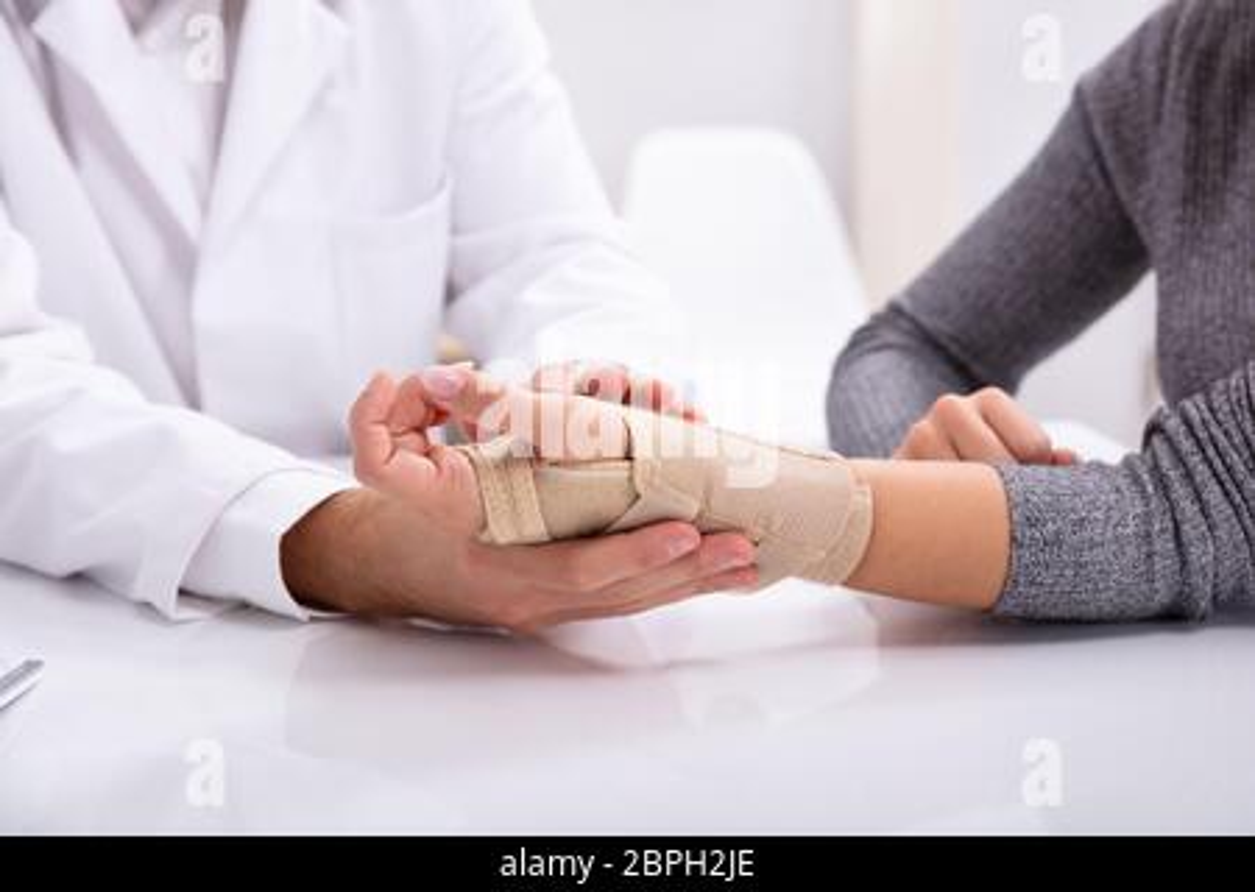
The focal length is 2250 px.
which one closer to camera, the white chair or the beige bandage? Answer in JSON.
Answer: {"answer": "beige bandage"}
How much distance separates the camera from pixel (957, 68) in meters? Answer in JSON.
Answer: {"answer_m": 2.2}
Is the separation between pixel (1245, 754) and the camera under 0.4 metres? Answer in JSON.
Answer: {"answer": false}
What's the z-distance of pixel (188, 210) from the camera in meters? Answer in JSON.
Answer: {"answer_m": 1.3}
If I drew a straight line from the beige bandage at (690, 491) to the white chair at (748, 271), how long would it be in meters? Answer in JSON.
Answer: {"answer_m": 1.5}
